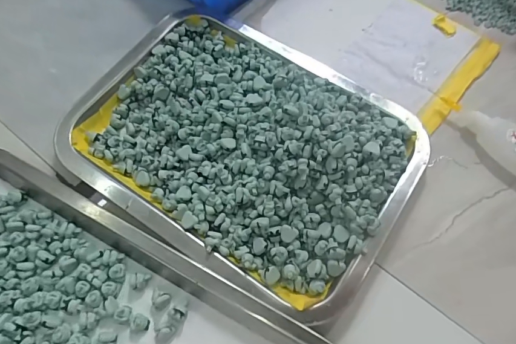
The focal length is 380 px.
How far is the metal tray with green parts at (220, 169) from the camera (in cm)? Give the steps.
Edges: (101, 77), (388, 235)
Real size ~ 25.7 cm
Apparent size = sqrt((388 - 101)**2 + (235 - 77)**2) = 328 px
Distance from the camera = focal length * real size / apparent size = 380 * 25.7 / 328 = 29.8 cm
